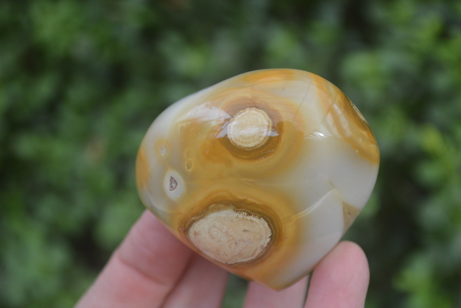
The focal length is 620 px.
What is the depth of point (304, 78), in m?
0.18
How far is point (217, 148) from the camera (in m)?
0.18
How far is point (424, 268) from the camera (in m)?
0.22
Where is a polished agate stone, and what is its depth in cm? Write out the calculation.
Pixel: (260, 173)
Edge pixels: (138, 183), (378, 160)
Span in pixels = √((378 − 138)² + (183 − 160)²) = 241 px
Actual span ≈ 7.0 cm
Distance = focal length × actual span / span in pixels = 620 × 7.0 / 241 = 18.0 cm
